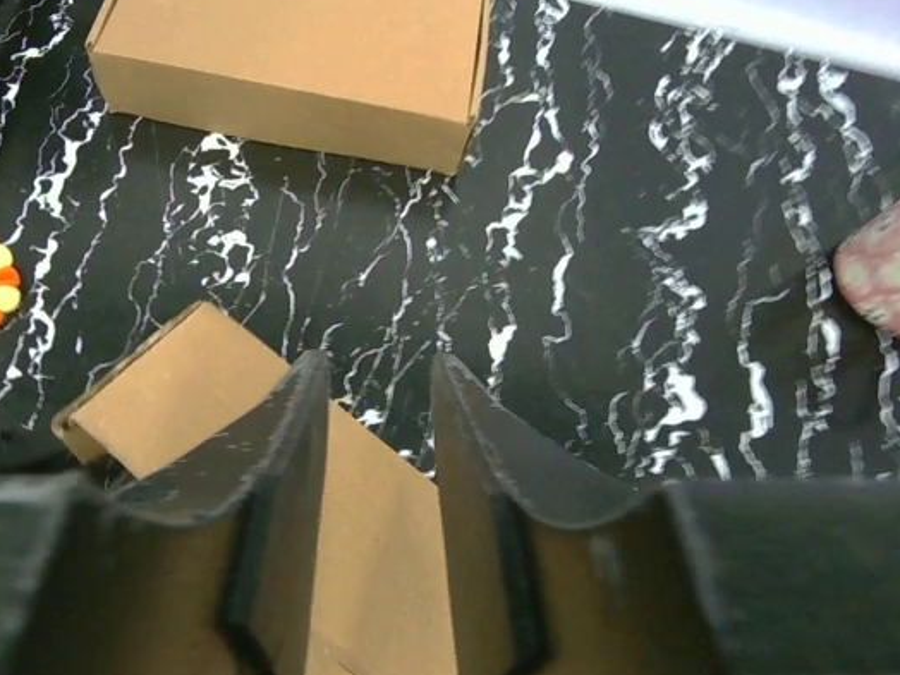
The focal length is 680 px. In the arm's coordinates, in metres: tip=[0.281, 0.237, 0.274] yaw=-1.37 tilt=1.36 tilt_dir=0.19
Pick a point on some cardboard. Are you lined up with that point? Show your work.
Cardboard: pixel (382, 622)
Going straight down, the gripper lands at: (365, 464)
Offset right in the image ≈ 0.005 m
Offset up in the image ≈ -0.049 m
Image right, in the arm's axes = (cos(yaw), sin(yaw)) = (cos(-1.37), sin(-1.37)) = (0.199, -0.980)
Image up, in the arm's axes = (-sin(yaw), cos(yaw)) = (0.980, 0.199)
Move = offset right × image right + offset up × image up = 0.005 × (0.199, -0.980) + (-0.049) × (0.980, 0.199) = (-0.047, -0.015) m
Goal = tip + move = (0.281, 0.237) + (-0.047, -0.015) = (0.234, 0.222) m
Length of the move = √((-0.047)² + (-0.015)²) = 0.049 m
Lined up (within 0.02 m)? 0.049 ≥ 0.02, so no
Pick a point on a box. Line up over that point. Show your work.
Box: pixel (260, 21)
Going straight down, the gripper lands at: (365, 464)
Offset right in the image ≈ -0.072 m
Offset up in the image ≈ 0.324 m
Image right, in the arm's axes = (cos(yaw), sin(yaw)) = (cos(-1.37), sin(-1.37)) = (0.199, -0.980)
Image up, in the arm's axes = (-sin(yaw), cos(yaw)) = (0.980, 0.199)
Move = offset right × image right + offset up × image up = -0.072 × (0.199, -0.980) + 0.324 × (0.980, 0.199) = (0.303, 0.135) m
Goal = tip + move = (0.281, 0.237) + (0.303, 0.135) = (0.584, 0.372) m
Length of the move = √(0.303² + 0.135²) = 0.332 m
Already lined up (within 0.02 m)? 0.332 ≥ 0.02, so no
